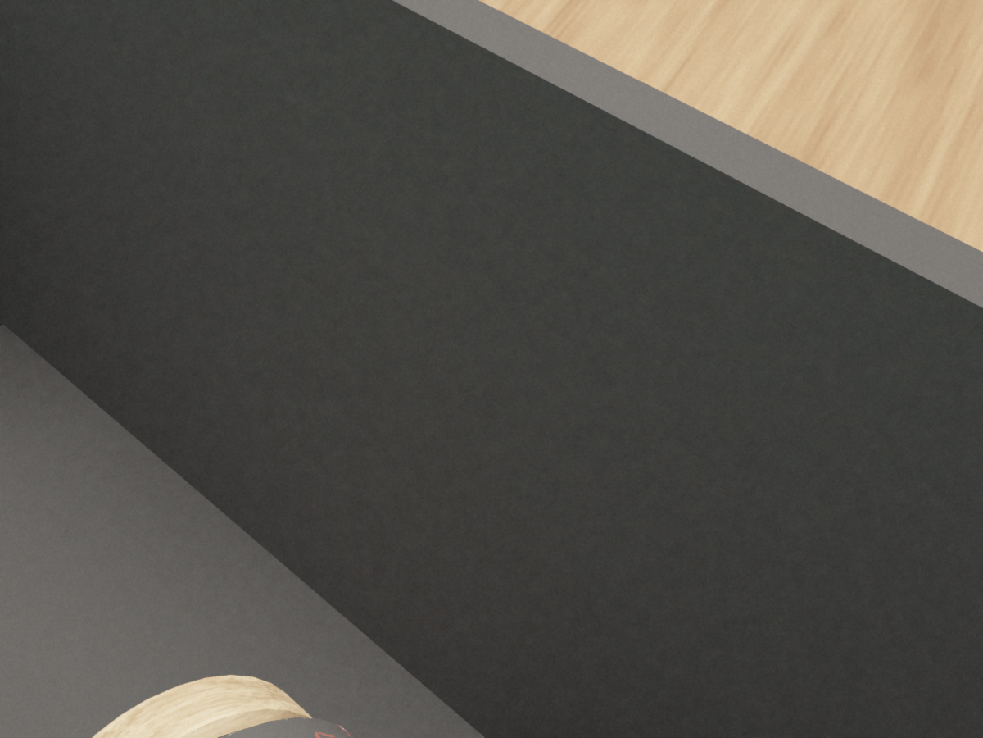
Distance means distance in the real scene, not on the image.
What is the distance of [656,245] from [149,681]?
189 millimetres

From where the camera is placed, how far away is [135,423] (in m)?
0.493

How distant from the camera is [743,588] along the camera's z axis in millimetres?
315

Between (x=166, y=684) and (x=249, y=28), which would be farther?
(x=166, y=684)

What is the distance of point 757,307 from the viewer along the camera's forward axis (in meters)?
0.283

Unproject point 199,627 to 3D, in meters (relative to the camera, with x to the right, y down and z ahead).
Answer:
(-0.067, 0.060, 0.441)

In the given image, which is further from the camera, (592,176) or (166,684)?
(166,684)

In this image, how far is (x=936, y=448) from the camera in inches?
10.46

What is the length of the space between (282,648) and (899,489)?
19.7cm

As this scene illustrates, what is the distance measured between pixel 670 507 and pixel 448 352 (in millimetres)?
58

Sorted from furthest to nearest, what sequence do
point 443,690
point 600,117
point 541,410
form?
1. point 443,690
2. point 541,410
3. point 600,117

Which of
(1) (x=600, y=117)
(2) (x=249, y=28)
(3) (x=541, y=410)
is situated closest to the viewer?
(1) (x=600, y=117)

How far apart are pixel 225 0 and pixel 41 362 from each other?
0.187 meters

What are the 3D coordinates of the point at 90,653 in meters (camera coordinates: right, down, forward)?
(-0.091, 0.065, 0.435)

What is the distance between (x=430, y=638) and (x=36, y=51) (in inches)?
6.46

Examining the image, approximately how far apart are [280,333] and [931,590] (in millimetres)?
173

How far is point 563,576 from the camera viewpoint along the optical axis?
35.8 cm

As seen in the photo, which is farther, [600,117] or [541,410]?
[541,410]

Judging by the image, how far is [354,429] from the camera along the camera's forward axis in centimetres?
39.9

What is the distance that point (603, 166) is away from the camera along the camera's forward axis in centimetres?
29.7

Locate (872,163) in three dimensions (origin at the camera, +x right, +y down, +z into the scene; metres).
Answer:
(0.121, -0.065, 0.605)

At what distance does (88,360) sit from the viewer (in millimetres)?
500

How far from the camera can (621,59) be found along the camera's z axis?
26.15 inches
